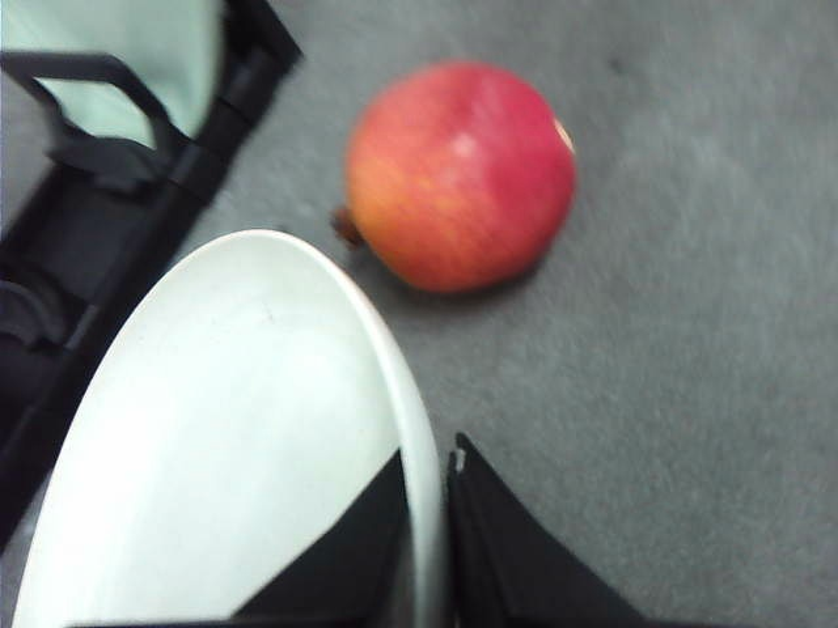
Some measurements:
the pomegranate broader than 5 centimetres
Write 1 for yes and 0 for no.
1
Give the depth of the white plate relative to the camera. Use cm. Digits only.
19.9
